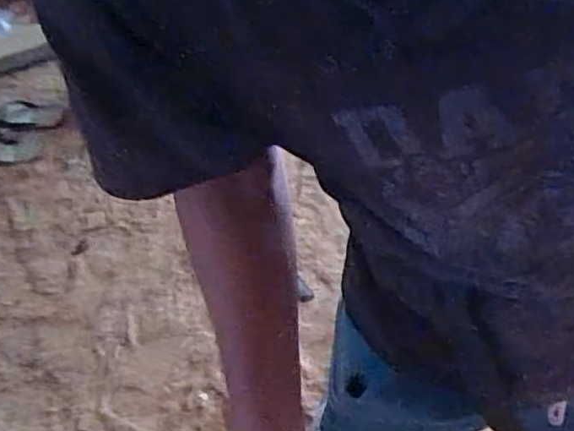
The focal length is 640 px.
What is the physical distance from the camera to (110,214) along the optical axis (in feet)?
4.979

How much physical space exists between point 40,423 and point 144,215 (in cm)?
49.3

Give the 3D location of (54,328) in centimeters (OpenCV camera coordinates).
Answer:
(-51.6, 25.0, 142.4)

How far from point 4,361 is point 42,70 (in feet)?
2.418

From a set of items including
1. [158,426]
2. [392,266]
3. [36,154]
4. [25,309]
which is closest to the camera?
[392,266]

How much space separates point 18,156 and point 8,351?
0.482m

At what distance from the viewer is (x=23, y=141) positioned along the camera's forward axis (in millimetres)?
1593

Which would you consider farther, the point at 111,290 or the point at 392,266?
the point at 111,290

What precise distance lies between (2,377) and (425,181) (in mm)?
1310

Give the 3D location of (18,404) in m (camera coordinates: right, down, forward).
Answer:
(-0.560, 0.394, 1.342)

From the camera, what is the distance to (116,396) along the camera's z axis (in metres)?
1.327

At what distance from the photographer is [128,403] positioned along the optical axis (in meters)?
1.322

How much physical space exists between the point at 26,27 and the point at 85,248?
630 millimetres

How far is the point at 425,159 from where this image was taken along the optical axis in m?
0.296

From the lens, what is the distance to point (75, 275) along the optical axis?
4.798ft

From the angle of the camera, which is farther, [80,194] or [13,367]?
[80,194]

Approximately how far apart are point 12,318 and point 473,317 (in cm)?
123.7

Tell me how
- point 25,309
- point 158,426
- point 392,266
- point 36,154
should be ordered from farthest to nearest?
point 36,154, point 25,309, point 158,426, point 392,266

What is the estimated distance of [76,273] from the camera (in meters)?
1.467

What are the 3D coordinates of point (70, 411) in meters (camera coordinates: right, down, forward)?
(-0.447, 0.405, 1.326)

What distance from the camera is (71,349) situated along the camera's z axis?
1400mm

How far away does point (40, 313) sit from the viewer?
1.441m

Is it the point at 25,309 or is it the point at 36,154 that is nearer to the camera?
the point at 25,309
